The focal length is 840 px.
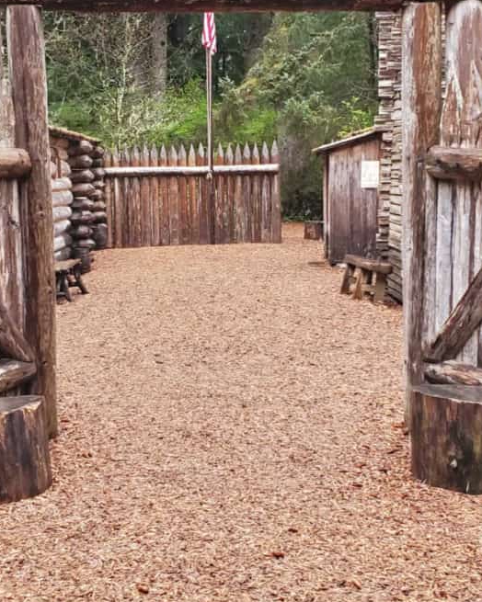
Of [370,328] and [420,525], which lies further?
[370,328]

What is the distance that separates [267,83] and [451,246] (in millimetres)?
14533

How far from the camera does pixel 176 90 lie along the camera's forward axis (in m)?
25.3

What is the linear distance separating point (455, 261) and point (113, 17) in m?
19.1

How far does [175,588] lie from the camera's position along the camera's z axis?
3498mm

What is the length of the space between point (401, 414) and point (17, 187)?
3.12 metres

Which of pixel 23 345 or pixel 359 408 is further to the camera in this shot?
pixel 359 408

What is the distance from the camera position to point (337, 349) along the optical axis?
27.0ft

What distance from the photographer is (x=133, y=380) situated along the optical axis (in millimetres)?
7140

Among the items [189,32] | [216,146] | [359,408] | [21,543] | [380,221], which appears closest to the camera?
[21,543]

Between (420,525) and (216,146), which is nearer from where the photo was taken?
(420,525)

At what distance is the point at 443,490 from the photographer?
4554 mm

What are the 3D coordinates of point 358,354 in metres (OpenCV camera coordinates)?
(1.12, 0.51, 8.03)

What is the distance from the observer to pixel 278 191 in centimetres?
1628

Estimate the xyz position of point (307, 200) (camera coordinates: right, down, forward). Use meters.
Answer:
(1.62, -2.44, 20.31)

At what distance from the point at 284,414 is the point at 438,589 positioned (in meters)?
2.72

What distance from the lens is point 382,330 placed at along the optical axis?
29.9 ft

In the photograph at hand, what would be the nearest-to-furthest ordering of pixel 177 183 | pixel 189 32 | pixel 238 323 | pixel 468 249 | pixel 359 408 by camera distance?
pixel 468 249, pixel 359 408, pixel 238 323, pixel 177 183, pixel 189 32

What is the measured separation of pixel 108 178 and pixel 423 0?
37.7 ft

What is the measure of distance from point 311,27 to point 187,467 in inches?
725

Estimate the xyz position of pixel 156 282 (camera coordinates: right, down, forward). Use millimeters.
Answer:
(-1234, -271, 12226)

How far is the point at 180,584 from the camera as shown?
3.53 m

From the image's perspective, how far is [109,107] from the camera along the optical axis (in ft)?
69.1
